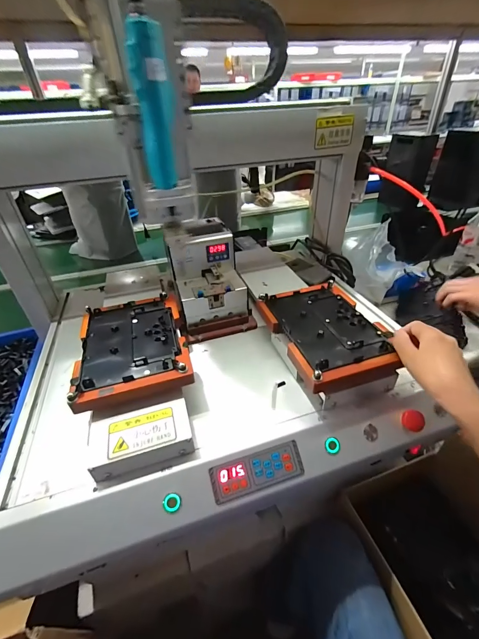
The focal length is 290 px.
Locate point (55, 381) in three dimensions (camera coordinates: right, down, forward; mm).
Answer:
(-301, 102, 482)

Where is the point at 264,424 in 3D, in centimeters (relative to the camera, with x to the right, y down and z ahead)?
(3.4, 14.4, 40.4)

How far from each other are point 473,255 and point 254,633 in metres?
1.21

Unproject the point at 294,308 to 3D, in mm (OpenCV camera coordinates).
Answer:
(95, -19, 506)

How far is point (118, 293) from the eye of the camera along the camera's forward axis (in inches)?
25.66

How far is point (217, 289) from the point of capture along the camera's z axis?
539 millimetres

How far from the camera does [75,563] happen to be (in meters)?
0.34

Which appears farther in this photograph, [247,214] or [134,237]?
[247,214]

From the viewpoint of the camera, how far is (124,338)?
460 millimetres

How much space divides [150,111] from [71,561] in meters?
0.54

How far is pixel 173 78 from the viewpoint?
37.3cm

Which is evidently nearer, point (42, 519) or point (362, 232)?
point (42, 519)

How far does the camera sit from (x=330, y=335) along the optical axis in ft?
1.48

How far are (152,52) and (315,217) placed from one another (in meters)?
0.52

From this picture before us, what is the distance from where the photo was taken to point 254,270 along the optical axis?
2.352 feet

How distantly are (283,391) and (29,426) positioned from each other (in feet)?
1.20

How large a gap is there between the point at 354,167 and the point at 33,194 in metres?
1.40

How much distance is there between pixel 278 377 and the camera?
0.47 m

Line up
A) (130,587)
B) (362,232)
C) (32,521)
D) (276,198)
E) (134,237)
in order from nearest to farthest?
(32,521)
(130,587)
(362,232)
(134,237)
(276,198)

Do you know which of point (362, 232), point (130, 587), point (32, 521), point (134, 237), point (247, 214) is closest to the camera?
point (32, 521)

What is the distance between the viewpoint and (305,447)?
15.26 inches

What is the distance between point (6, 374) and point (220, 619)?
2.501 ft
